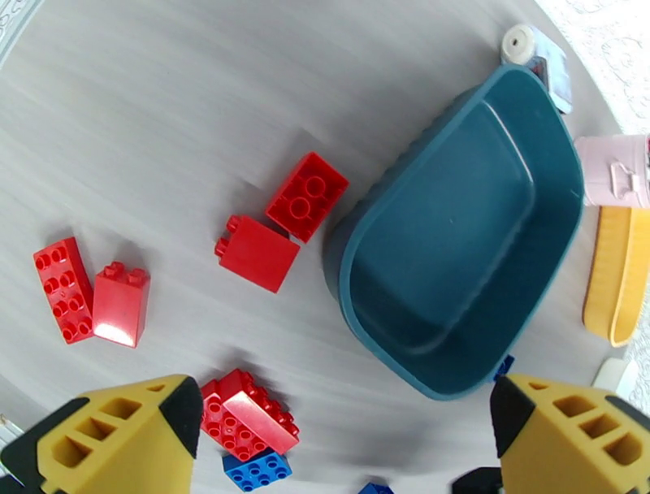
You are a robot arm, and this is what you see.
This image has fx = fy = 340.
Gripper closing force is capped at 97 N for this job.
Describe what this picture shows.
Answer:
A pair of yellow and black gripper fingers is over a grey surface with red and blue toy bricks, an empty teal container and a few other items along the right side.
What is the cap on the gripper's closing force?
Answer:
The closing force is capped at 97 N.
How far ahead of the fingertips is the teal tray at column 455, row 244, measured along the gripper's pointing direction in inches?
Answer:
About 7.4 in.
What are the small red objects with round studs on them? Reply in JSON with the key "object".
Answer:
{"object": "toy building bricks"}
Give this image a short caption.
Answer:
Gripper above toy bricks and a container
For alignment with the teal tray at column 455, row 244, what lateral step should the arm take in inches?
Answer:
Right by 4.0 in.
